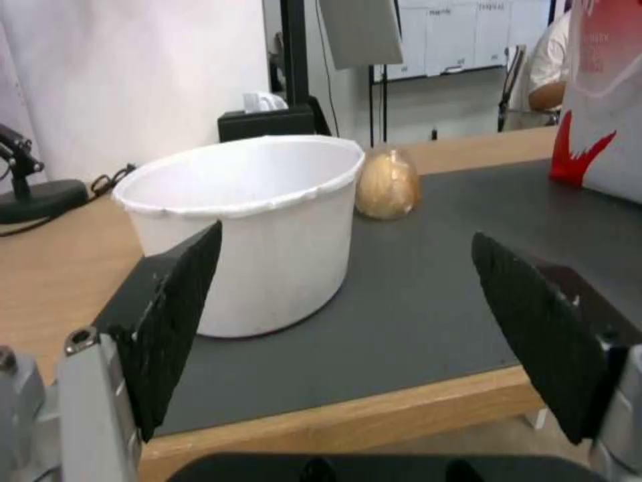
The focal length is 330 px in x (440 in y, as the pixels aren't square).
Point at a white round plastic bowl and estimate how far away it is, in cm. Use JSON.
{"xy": [257, 223], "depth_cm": 24.0}
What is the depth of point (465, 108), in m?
3.251
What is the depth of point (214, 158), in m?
0.414
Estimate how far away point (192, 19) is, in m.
0.736
